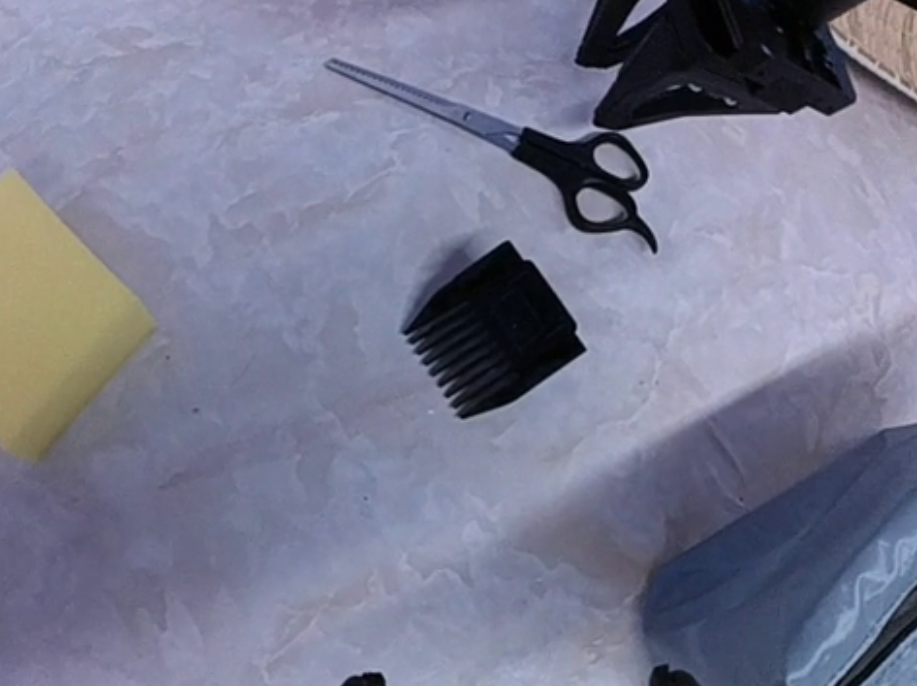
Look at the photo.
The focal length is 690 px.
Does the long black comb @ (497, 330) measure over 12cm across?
no
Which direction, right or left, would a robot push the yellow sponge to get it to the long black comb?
right
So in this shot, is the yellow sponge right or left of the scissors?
left
